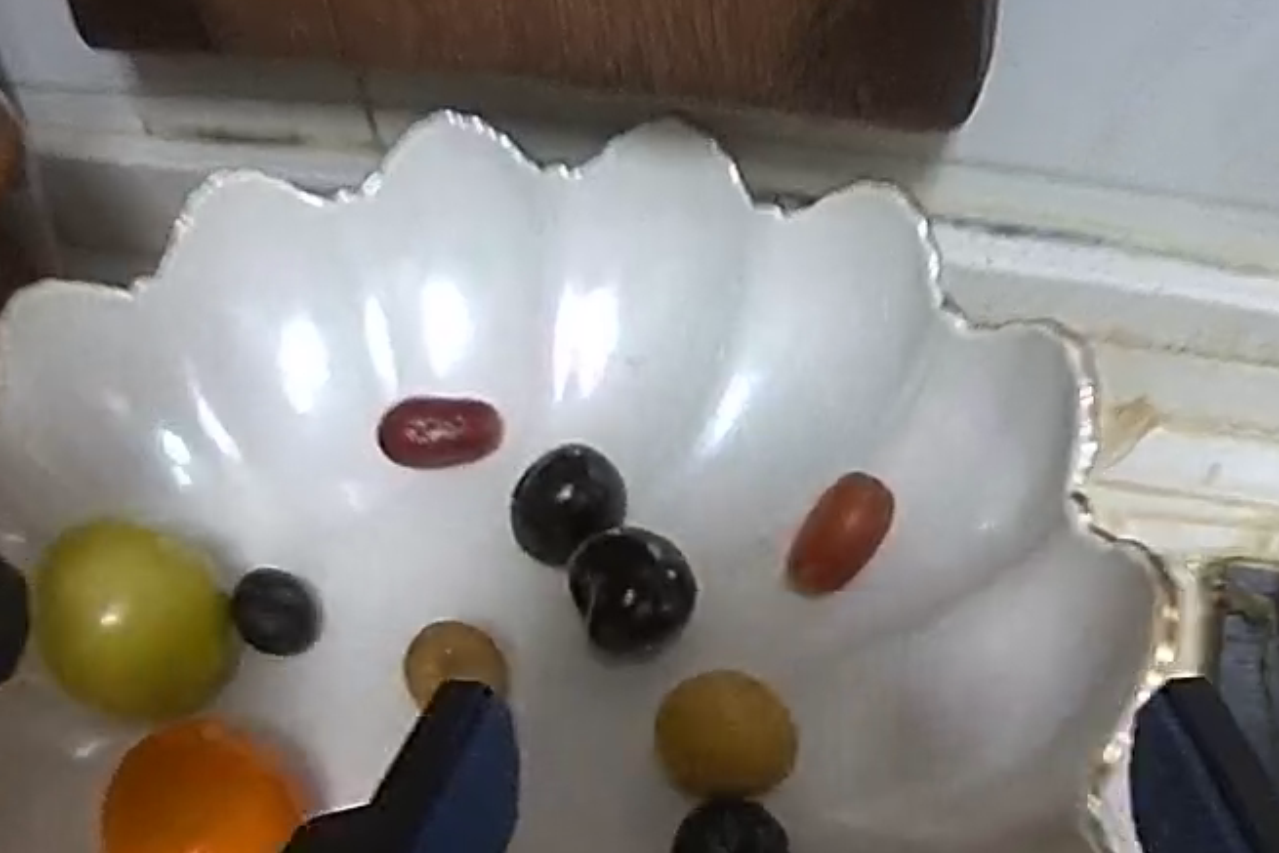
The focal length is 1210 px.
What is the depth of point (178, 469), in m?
0.283
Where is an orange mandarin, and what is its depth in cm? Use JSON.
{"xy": [204, 812], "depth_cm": 19.7}
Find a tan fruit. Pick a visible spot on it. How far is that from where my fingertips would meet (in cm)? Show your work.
Where the fingertips would meet: at (831, 703), depth ~ 12.9 cm
Tan fruit: at (725, 731), depth ~ 22.8 cm
Ahead = object depth - fingertip depth = 22.8 - 12.9 = 9.9 cm
Right of the fingertips ~ -2.0 cm
Down from the fingertips ~ 3.4 cm
Total distance = sqrt(ahead**2 + right**2 + down**2) = sqrt(9.9**2 + (-2.0)**2 + 3.4**2) = 10.7 cm
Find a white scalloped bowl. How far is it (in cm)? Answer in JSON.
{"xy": [614, 243], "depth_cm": 30.7}
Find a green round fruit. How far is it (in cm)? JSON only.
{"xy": [135, 617], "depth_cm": 22.7}
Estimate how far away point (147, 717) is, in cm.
23.5
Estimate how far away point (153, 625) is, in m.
0.230
